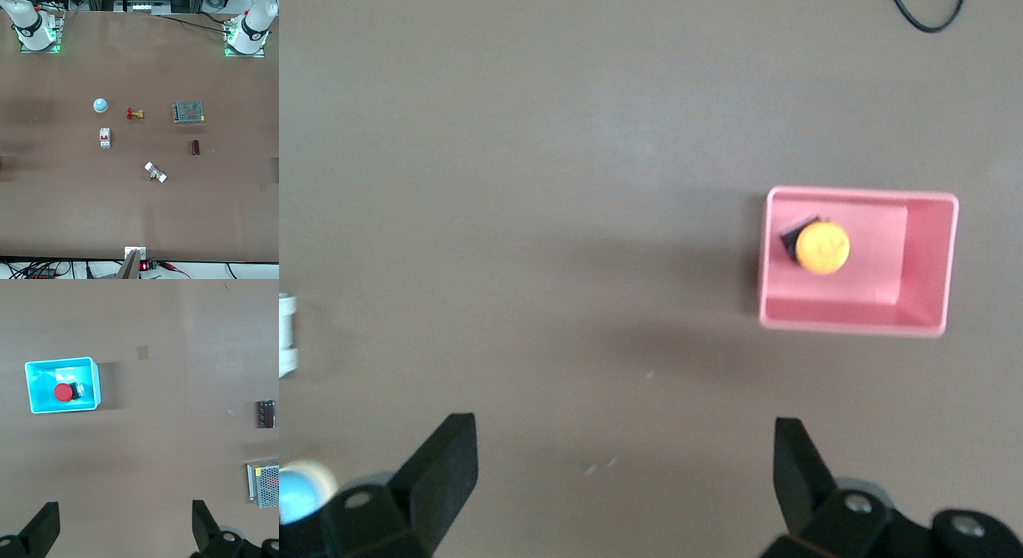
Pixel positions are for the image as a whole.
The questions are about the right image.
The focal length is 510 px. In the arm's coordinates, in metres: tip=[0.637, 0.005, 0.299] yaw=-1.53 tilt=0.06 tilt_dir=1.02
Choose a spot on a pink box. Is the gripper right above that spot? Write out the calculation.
Pink box: pixel (902, 264)
Where the gripper would land: (666, 283)
Gap right in the image ≈ 0.214 m
Gap up in the image ≈ 0.016 m
Image right, in the arm's axes = (cos(yaw), sin(yaw)) = (cos(-1.53), sin(-1.53)) = (0.041, -0.999)
Image up, in the arm's axes = (-sin(yaw), cos(yaw)) = (0.999, 0.041)
Move = gap right * image right + gap up * image up = 0.214 * (0.041, -0.999) + 0.016 * (0.999, 0.041) = (0.025, -0.213) m
New position = tip + move = (0.637, 0.005) + (0.025, -0.213) = (0.662, -0.208) m
Length of the move = sqrt(0.025^2 + (-0.213)^2) = 0.214 m
Lined up (within 0.02 m)? 0.214 >= 0.02, so no
